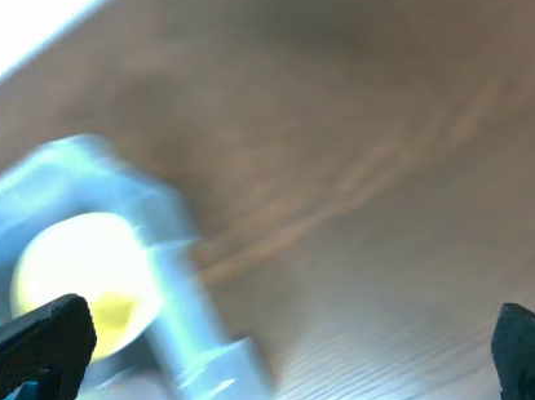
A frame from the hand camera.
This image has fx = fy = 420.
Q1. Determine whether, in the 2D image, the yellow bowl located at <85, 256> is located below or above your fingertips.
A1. Above

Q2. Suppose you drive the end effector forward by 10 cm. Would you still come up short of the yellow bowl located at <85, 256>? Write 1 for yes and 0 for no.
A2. 1

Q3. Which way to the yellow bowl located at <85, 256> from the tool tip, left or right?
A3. Left

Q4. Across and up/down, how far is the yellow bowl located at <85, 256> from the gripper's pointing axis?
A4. Left by 17.3 cm and down by 13.5 cm

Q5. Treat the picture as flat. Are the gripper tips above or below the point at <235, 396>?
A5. Above

